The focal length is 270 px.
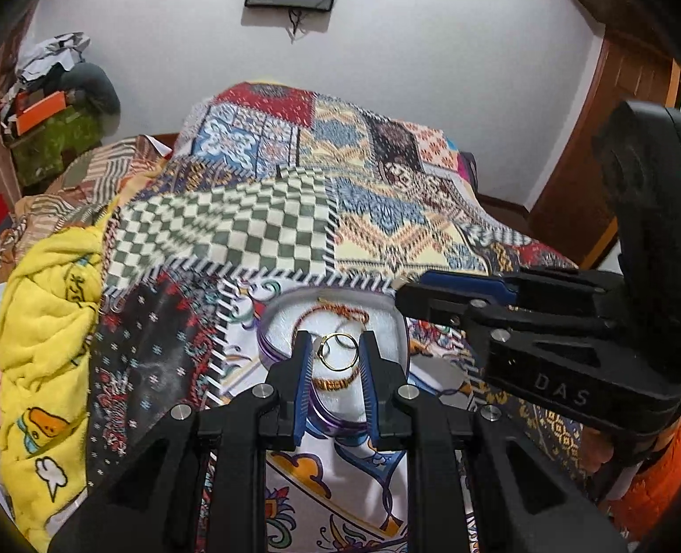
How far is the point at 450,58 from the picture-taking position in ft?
3.35

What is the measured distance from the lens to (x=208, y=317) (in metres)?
0.18

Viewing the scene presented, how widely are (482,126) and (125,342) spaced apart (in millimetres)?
1897

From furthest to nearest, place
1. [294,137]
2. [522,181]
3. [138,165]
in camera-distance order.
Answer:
[522,181]
[138,165]
[294,137]

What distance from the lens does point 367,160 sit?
56.2 cm

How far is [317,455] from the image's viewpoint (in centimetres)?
13.3

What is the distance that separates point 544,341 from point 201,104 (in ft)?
2.25

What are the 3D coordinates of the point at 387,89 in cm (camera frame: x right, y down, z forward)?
(24.9, -98.2, 116.4)

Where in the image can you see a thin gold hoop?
(340,352)

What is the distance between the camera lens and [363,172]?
53.6 cm

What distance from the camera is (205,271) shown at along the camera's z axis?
0.19 meters

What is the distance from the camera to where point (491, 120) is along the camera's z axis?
132.1 cm

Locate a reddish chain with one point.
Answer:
(338,309)

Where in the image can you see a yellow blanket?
(45, 341)

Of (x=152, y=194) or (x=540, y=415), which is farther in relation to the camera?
(x=152, y=194)

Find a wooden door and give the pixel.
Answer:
[602, 164]

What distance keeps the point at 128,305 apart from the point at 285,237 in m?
0.16

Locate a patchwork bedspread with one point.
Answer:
(248, 226)

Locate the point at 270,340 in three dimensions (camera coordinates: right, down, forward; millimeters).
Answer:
(-42, 38, 157)

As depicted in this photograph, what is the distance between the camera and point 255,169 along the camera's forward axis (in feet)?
1.46

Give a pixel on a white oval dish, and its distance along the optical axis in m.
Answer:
(278, 315), 0.170 m

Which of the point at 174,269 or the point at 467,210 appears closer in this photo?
the point at 174,269

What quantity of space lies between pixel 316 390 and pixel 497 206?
2.24 m
